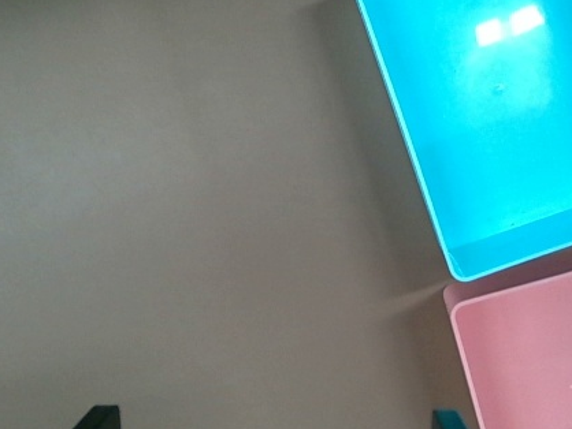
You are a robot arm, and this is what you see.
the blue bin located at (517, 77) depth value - 55.1 centimetres
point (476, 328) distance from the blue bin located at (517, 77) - 27.8 centimetres
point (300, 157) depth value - 58.4 centimetres
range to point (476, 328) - 57.9 centimetres
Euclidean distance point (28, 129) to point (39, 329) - 23.4 centimetres
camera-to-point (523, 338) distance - 57.4 centimetres
